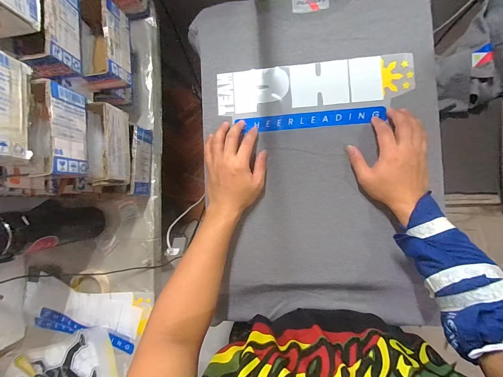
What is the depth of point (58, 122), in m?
0.402
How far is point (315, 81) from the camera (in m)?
0.447
